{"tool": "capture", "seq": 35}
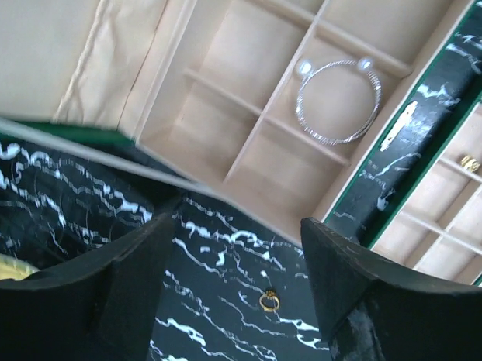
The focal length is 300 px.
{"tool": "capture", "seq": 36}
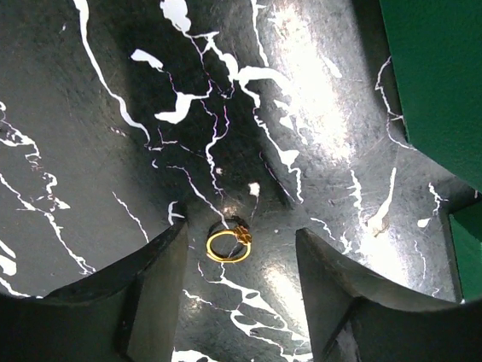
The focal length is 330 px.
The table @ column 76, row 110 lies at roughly thirteen centimetres from the camera.
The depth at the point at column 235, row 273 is seventeen centimetres.
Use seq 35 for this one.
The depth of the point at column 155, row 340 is thirty-seven centimetres.
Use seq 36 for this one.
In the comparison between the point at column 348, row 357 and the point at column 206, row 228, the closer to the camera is the point at column 348, row 357.
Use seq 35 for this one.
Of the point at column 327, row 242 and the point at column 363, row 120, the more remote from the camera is the point at column 363, row 120.
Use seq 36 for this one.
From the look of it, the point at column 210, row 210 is fifteen centimetres from the camera.
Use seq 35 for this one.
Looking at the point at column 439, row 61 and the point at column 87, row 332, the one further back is the point at column 439, row 61.
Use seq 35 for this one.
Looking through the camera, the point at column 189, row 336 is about thirty-six centimetres away.
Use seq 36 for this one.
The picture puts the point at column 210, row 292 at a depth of eighteen centimetres.
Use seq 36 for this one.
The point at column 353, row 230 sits sixteen centimetres from the camera.
